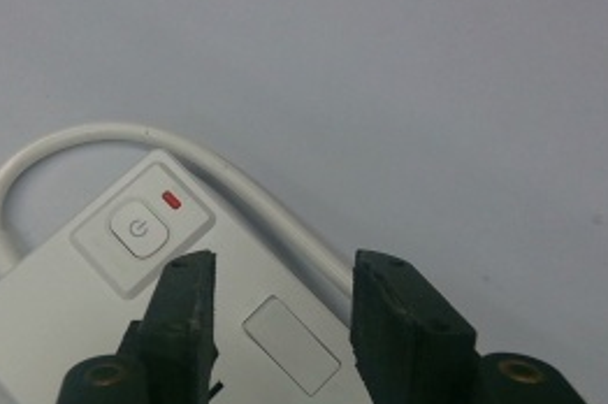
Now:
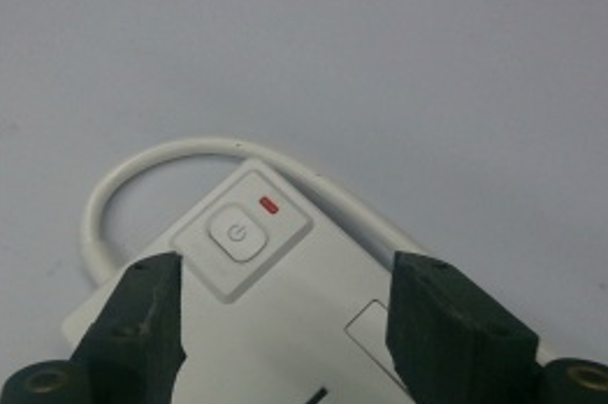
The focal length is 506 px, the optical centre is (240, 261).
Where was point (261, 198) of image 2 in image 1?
[163, 192]
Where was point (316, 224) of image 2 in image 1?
[218, 220]
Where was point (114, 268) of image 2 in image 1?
[17, 259]
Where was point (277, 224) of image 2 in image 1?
[179, 219]
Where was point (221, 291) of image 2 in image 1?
[121, 287]
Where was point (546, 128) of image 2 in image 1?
[446, 125]
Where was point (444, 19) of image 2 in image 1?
[357, 9]
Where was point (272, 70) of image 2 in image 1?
[184, 53]
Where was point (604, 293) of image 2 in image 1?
[487, 285]
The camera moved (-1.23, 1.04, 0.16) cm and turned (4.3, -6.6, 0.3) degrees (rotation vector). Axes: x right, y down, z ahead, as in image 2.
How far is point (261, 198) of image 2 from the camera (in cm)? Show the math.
Match in image 1: (163, 192)
Lens distortion: small
Without the rotation = (163, 192) rotated by (-4.3, 6.6, -0.3) degrees = (222, 231)
Shift in x = 222 - 261 = -39 px
Pixels from centre = 222 - 240 = -18 px
Depth = (focal length · move right - pixels from centre · move ahead) / shift = (506 · (-1.23) - (-18) · 0.16) / (-39) = (-622.38 - (-2.88)) / (-39) = -619.5 / (-39) = 15.9 cm
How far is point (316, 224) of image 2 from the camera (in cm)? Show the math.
Match in image 1: (218, 220)
Lens distortion: small
Without the rotation = (218, 220) rotated by (-4.3, 6.6, -0.3) degrees = (276, 258)
Shift in x = 276 - 316 = -40 px
Pixels from centre = 276 - 240 = 36 px
Depth = (focal length · move right - pixels from centre · move ahead) / shift = (506 · (-1.23) - 36 · 0.16) / (-40) = (-622.38 - 5.76) / (-40) = -628.14 / (-40) = 15.7 cm
